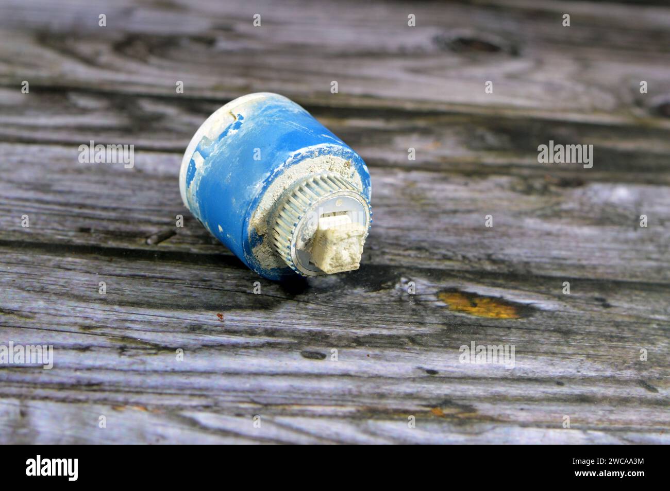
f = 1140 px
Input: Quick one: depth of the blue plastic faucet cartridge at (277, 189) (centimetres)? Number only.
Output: 27.3
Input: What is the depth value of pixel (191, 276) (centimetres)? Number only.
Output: 29.3
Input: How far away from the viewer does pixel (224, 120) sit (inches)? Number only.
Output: 11.3
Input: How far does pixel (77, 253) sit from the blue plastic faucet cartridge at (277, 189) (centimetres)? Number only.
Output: 6.3
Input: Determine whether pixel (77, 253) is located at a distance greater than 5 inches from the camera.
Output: yes
